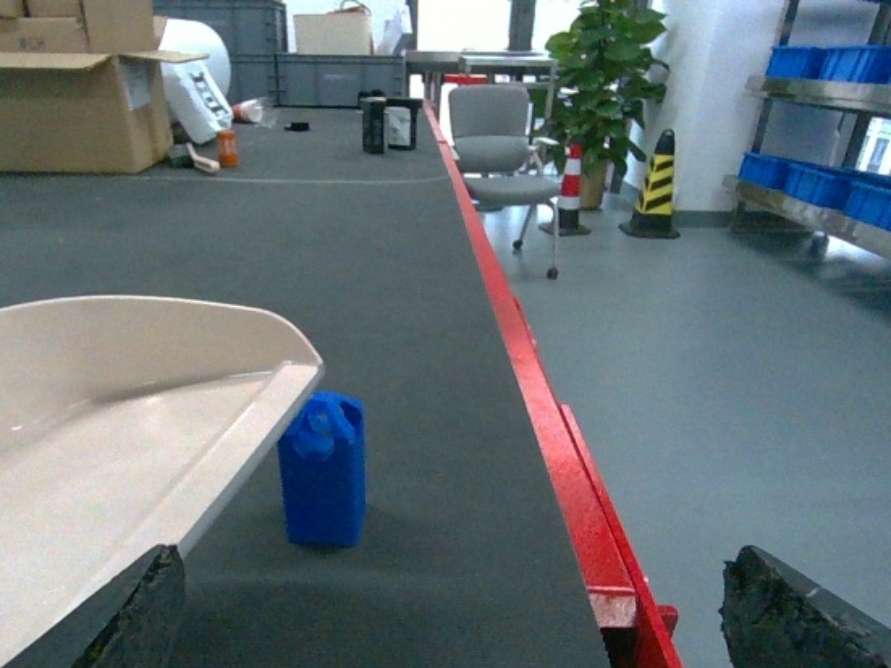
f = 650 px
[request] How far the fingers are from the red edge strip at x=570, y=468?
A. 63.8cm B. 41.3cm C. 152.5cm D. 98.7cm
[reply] B. 41.3cm
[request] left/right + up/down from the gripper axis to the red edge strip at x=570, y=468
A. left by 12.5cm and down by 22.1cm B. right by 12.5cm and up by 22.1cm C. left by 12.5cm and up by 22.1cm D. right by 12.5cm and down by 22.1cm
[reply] D. right by 12.5cm and down by 22.1cm
